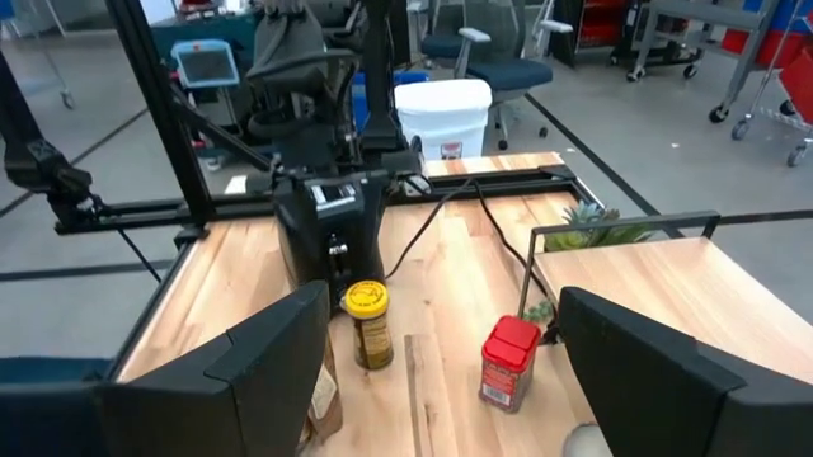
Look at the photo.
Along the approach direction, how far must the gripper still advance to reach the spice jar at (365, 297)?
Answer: 30.4 cm.
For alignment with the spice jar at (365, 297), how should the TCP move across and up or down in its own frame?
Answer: 5.9 cm to the left / 17.3 cm down.
